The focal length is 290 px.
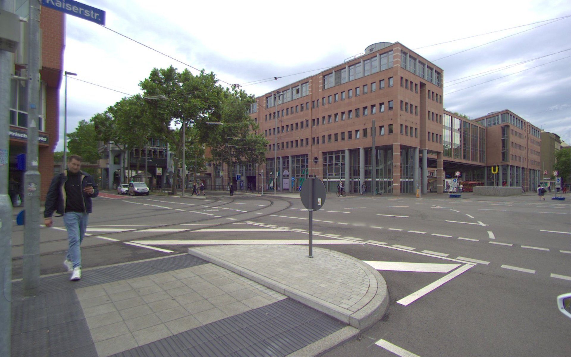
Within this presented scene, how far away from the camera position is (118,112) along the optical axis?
52.1 meters

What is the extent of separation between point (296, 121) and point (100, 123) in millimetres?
36252

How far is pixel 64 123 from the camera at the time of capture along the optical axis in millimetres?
19729

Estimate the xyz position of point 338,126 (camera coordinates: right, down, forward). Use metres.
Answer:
(8.22, -8.40, 47.25)

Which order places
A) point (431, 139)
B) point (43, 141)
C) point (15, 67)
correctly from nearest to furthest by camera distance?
point (15, 67)
point (43, 141)
point (431, 139)

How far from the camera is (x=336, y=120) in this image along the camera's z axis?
47599 millimetres

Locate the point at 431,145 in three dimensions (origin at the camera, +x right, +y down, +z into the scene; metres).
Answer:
(23.18, -5.46, 47.08)

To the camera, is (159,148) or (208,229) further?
(159,148)

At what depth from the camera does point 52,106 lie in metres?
18.8

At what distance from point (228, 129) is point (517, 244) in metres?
47.6

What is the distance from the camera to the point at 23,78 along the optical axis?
3.65m

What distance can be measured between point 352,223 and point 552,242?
517 cm

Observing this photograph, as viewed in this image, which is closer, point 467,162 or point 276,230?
point 276,230

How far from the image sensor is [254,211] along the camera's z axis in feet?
47.9

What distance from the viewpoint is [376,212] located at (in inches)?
540

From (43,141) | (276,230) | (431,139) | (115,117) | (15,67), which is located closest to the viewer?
(15,67)

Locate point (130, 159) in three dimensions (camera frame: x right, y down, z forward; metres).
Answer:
(-35.48, -4.59, 66.10)

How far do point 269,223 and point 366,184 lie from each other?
135 ft

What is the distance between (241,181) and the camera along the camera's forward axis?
231 ft

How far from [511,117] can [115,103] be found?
94961mm

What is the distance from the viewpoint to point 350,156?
4703cm

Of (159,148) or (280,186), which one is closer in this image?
(280,186)

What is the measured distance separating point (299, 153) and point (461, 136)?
1702 inches
